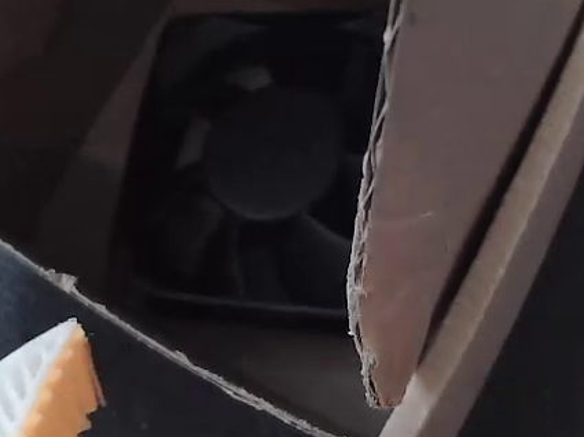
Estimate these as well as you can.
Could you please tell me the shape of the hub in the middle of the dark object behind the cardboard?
Round
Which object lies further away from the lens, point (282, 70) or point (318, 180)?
point (282, 70)
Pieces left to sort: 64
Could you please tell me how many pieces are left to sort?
There are 64 pieces left to sort.
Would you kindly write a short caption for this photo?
Black fan behind torn cardboard
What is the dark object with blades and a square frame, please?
A cooling fan
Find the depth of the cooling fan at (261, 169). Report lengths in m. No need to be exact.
0.22
